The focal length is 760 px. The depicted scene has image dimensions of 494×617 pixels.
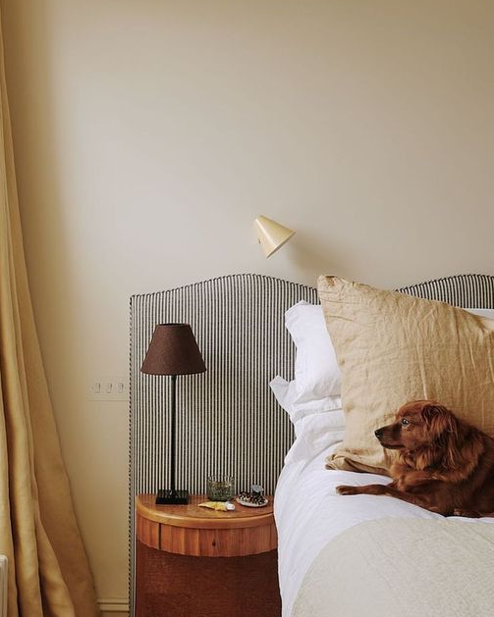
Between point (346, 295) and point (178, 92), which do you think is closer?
point (346, 295)

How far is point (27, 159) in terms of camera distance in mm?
2642

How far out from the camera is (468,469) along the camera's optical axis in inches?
66.4

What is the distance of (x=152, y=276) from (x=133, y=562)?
1008 millimetres

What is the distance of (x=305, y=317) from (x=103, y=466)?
0.90m

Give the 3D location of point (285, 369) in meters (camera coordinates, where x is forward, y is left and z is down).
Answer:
(2.61, -0.13, 0.21)

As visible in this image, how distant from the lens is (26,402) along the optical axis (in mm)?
2412

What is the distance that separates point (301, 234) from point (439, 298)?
52 centimetres

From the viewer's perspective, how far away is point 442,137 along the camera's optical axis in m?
2.70

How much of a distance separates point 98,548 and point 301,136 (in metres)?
1.63

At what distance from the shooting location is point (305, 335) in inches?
95.5

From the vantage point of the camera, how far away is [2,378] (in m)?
2.35

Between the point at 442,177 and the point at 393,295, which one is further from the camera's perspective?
the point at 442,177

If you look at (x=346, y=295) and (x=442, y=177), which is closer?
(x=346, y=295)

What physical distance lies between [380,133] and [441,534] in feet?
5.40

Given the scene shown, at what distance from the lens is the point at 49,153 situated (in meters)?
2.64

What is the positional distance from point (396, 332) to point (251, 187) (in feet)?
3.11

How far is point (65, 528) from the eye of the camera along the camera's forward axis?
2.57 meters

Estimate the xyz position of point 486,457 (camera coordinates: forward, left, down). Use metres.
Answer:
(1.71, -0.53, 0.33)

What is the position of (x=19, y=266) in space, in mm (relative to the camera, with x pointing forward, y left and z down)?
(2528, 772, -143)

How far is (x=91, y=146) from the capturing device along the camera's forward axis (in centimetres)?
265
